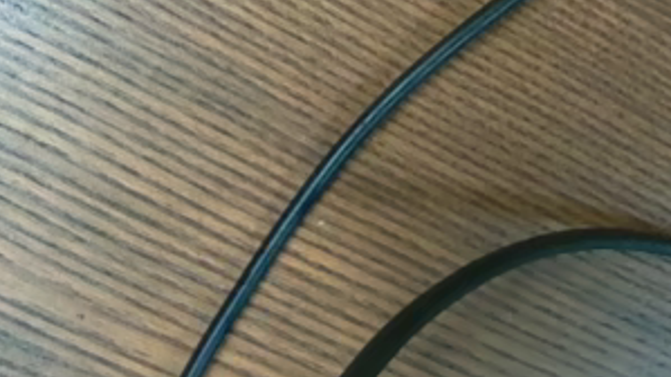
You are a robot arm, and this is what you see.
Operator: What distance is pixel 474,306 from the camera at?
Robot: 135 mm.
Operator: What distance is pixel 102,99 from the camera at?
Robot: 124 mm.
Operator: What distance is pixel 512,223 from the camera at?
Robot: 134 mm.
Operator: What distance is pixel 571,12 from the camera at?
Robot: 131 mm.
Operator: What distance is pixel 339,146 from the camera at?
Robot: 128 mm.
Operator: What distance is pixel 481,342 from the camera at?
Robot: 136 mm.
